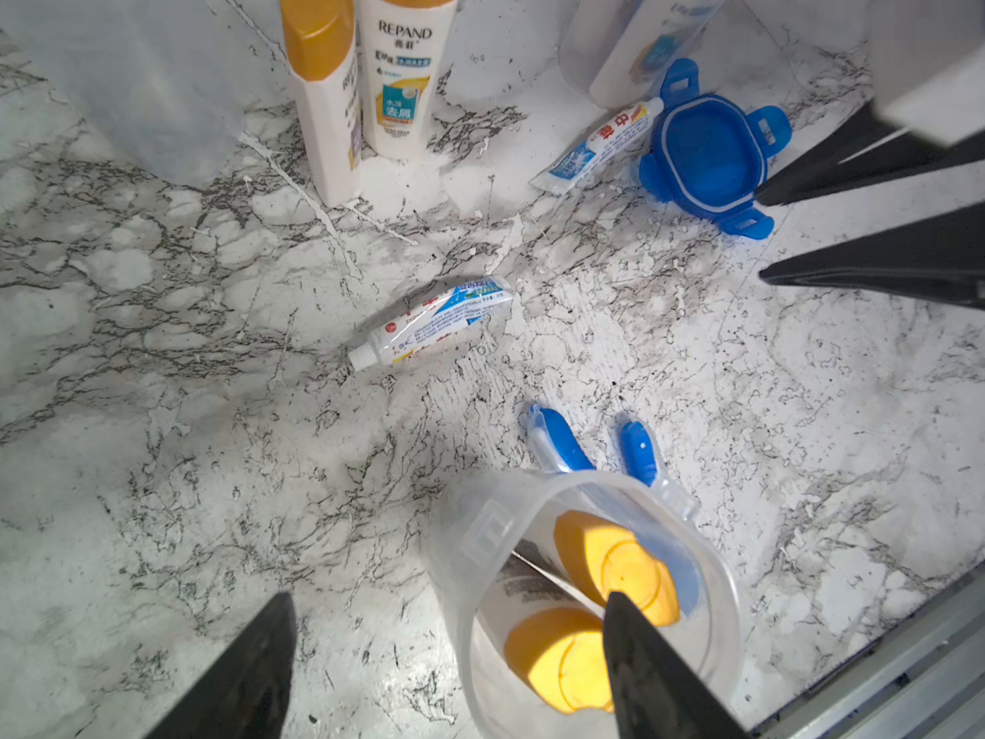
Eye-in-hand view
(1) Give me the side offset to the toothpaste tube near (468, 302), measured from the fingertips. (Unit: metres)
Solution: right by 0.016
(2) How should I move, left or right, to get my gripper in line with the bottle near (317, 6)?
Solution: left
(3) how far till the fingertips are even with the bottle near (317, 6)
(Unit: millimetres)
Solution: 122
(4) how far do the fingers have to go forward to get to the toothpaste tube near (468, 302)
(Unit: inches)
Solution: 6.9
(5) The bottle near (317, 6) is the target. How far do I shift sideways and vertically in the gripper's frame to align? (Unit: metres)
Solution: left by 0.041; up by 0.120
